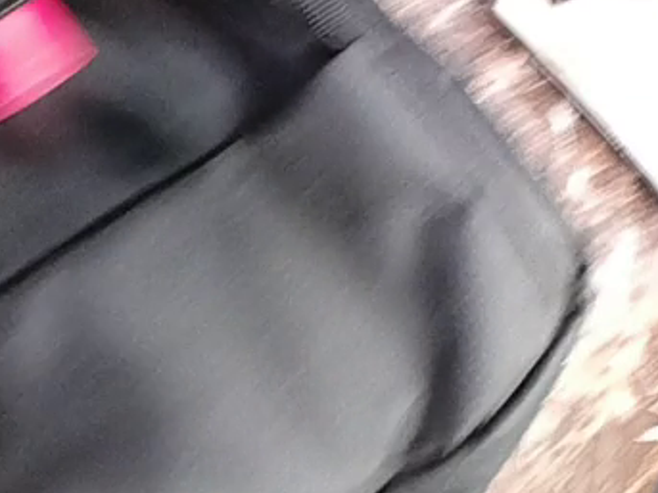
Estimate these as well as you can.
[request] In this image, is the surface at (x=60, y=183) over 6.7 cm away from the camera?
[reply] yes
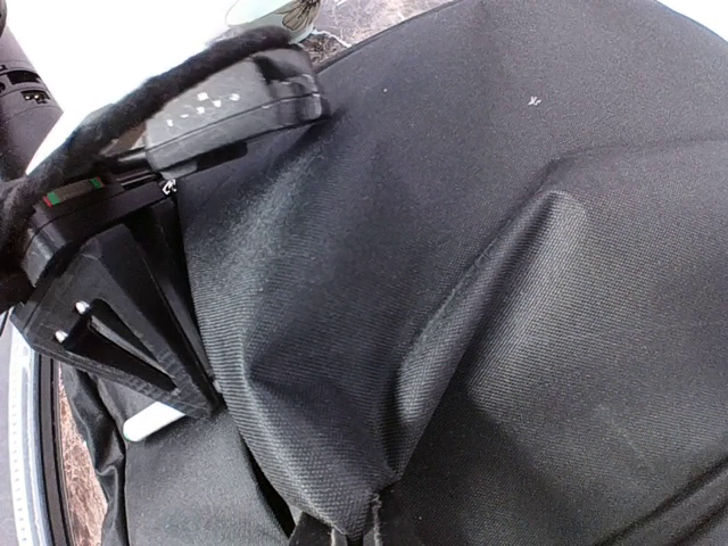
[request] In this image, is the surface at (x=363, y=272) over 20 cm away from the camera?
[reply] no
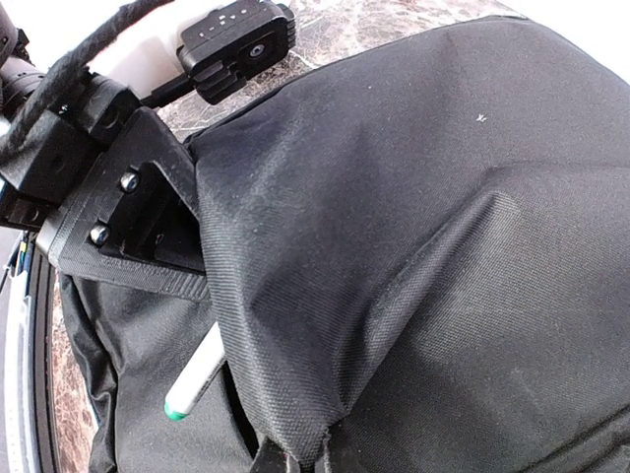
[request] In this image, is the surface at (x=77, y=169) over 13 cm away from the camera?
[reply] no
